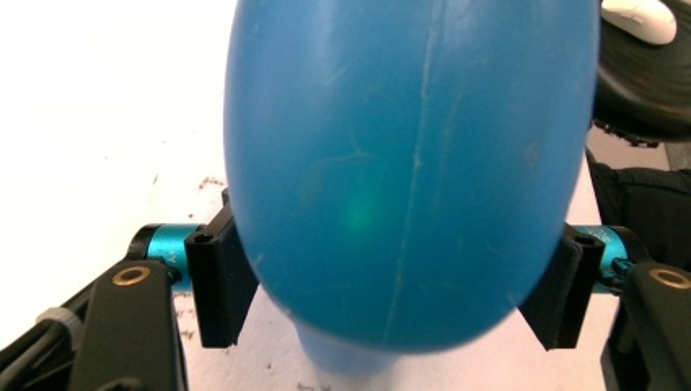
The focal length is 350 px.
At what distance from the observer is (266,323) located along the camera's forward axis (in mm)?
179

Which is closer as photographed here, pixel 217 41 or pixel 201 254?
pixel 201 254

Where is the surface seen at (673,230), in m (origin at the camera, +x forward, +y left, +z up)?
(0.310, -0.292, -0.032)

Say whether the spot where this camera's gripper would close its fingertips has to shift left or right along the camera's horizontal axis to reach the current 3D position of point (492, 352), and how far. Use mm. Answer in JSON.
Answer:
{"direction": "right", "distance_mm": 64}

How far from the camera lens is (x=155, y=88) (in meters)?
0.26

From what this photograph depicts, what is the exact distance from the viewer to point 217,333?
84mm

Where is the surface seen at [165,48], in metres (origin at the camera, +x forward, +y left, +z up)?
(0.276, 0.140, 0.116)

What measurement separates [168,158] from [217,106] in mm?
51

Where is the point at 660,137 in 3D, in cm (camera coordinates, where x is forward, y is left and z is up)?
(45.4, -41.2, 7.4)

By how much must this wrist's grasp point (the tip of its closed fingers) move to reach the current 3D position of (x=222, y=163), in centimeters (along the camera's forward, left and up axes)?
(11.3, 8.8, 2.7)

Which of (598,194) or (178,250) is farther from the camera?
(598,194)

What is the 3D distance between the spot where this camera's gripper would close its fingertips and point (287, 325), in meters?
0.10

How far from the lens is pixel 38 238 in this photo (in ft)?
0.65

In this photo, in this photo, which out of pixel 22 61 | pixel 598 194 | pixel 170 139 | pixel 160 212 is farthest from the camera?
pixel 598 194

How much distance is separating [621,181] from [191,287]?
0.41m

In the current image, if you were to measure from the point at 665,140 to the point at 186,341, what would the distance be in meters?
0.59

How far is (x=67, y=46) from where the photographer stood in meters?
0.27

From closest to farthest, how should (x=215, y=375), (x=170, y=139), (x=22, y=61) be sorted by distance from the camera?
(x=215, y=375) < (x=170, y=139) < (x=22, y=61)

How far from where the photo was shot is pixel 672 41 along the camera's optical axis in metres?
0.51

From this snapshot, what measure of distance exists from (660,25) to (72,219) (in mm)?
730

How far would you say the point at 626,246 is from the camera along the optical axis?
0.08m

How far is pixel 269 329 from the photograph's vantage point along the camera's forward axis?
0.18 metres

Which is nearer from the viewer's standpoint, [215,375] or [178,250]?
[178,250]

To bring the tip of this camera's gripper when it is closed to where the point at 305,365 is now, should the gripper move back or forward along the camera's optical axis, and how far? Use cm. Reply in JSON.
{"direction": "forward", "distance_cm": 5.8}

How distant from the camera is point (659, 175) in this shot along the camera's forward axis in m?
0.35

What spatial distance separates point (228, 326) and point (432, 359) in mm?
125

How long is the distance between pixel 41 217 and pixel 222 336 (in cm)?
18.9
